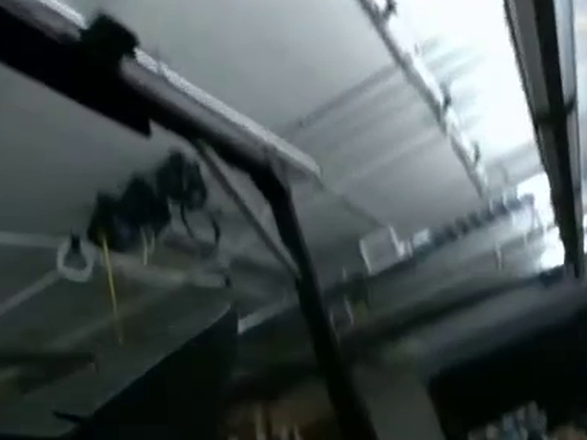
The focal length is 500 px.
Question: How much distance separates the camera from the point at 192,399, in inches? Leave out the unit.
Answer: 3.4

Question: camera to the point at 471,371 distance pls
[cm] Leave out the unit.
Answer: 339.2

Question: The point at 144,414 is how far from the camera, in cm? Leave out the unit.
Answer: 7.3

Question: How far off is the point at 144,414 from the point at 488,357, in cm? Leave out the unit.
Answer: 371.5

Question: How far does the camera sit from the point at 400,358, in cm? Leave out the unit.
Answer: 367.0

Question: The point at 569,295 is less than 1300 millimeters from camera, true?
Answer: no

